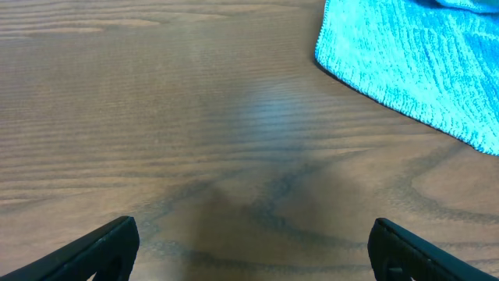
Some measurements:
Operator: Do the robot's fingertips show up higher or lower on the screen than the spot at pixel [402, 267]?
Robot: higher
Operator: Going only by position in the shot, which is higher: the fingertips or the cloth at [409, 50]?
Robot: the cloth at [409, 50]
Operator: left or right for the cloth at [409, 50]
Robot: right
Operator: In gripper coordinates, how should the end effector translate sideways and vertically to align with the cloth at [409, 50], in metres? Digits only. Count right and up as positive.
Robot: [0.163, 0.042]
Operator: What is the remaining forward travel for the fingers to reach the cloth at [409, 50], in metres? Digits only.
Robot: 0.201
